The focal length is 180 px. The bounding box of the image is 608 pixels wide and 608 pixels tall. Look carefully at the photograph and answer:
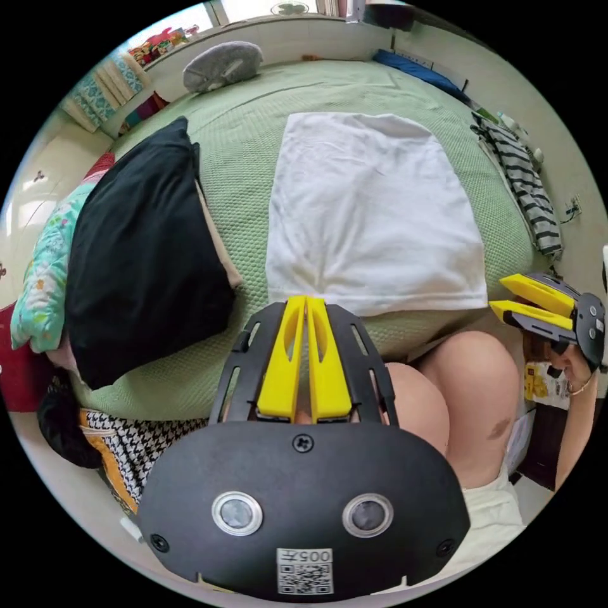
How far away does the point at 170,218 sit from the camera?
0.161 m

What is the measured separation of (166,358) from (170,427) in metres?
0.388

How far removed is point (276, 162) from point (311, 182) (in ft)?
0.287

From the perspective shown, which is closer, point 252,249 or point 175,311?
point 175,311

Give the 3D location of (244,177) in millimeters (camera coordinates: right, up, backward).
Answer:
(-99, 211, -230)

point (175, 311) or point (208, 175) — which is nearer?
point (175, 311)

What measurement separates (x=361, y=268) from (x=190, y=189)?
252mm

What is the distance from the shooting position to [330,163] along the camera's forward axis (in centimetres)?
21.9

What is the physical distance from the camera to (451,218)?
0.199 metres

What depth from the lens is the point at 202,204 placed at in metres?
0.192

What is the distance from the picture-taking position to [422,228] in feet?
0.656

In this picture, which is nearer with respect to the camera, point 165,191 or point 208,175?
point 165,191

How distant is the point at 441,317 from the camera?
20.8cm

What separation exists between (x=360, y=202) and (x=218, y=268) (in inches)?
7.99

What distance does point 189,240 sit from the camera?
0.557 feet

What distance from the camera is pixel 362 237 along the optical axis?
0.209 meters

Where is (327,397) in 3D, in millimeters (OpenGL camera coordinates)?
(9, -36, -67)

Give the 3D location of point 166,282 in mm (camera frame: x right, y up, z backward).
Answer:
(-156, 30, -162)

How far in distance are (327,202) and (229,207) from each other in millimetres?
143

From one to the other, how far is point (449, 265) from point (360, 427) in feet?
0.822

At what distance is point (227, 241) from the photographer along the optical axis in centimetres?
22.0
